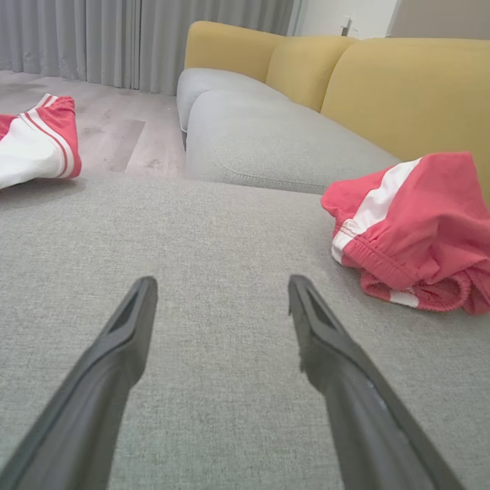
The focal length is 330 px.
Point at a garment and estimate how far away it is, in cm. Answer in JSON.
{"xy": [425, 242], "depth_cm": 23.3}
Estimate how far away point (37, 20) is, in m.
2.97
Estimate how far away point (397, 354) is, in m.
0.22
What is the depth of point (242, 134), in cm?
79.2
